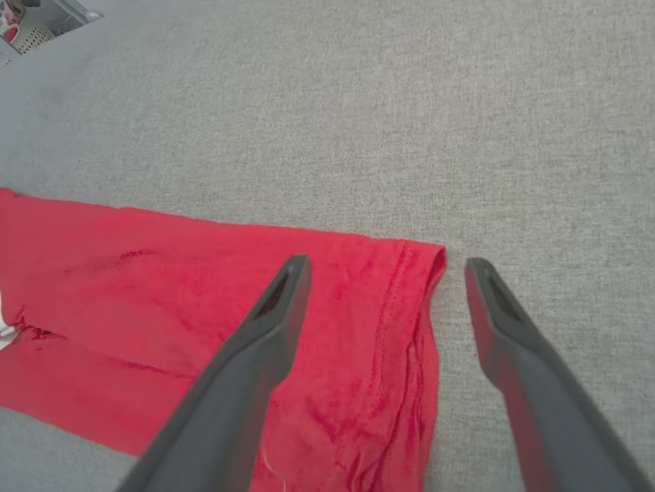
Q: I want to know how far pixel (x=547, y=136) is from the camera.
(A) 173 millimeters (B) 298 millimeters (C) 513 millimeters (D) 101 millimeters
A: (A) 173 millimeters
Q: Pixel (x=562, y=316) is how far from the camera?
(A) 152 millimeters (B) 299 millimeters
A: (A) 152 millimeters
Q: I'm trying to tell which is farther from the camera, pixel (x=122, y=329) or pixel (x=650, y=361).
(A) pixel (x=122, y=329) (B) pixel (x=650, y=361)
A: (A) pixel (x=122, y=329)
Q: How far is pixel (x=237, y=44) from me, looking through this camera?
(A) 171 millimeters (B) 305 millimeters (C) 96 millimeters
A: (B) 305 millimeters
Q: the depth at pixel (x=200, y=83)?
(A) 219 millimeters (B) 308 millimeters (C) 431 millimeters (D) 605 millimeters
A: (B) 308 millimeters
Q: Tell me the distance from the viewpoint to pixel (x=438, y=419).
(A) 96 millimeters (B) 167 millimeters
A: (B) 167 millimeters
